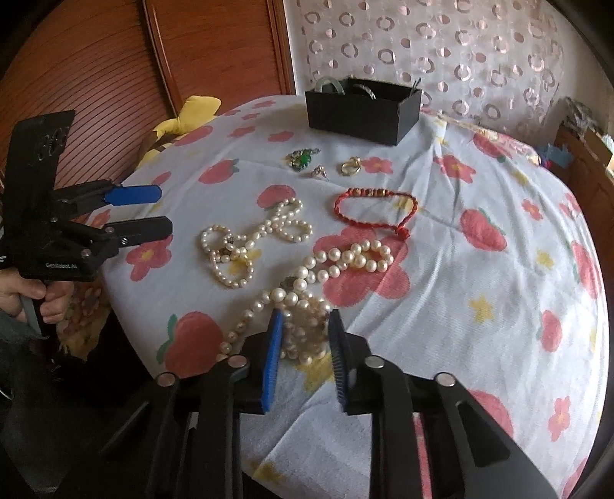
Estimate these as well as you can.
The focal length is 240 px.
Depth of point column 339, row 99 minus depth of point column 443, row 311? Reply in plain English.

From the viewpoint, point column 339, row 99 is farther than point column 443, row 311 by approximately 10.8 centimeters.

Tell me: point column 384, row 156 or point column 166, row 236, which is nearer the camera? Reply in plain English.

The nearer to the camera, of point column 384, row 156 and point column 166, row 236, is point column 166, row 236.

does point column 160, row 260 exceed 13 centimeters in distance from the camera
Reply YES or NO.

YES

In this image, which is closer: point column 282, row 201 or point column 501, row 336? Reply in plain English.

Between point column 282, row 201 and point column 501, row 336, the one that comes first in depth is point column 501, row 336.

